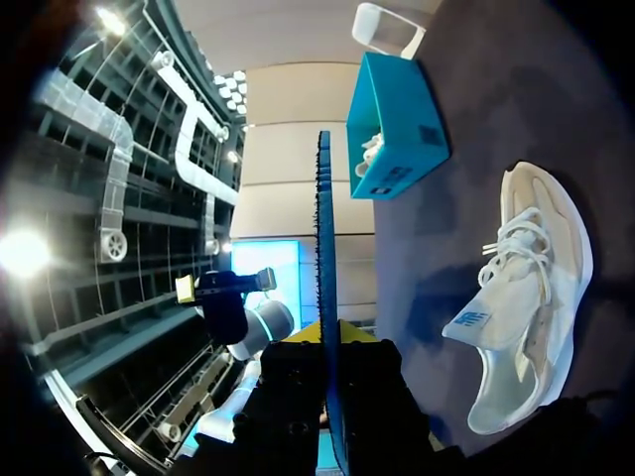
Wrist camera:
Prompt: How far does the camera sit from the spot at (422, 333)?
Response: 0.47m.

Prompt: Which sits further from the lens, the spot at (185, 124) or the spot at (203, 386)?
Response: The spot at (203, 386).

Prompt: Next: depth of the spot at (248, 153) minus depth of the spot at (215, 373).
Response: -2.99m.

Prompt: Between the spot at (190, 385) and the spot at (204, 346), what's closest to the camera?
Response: The spot at (190, 385).

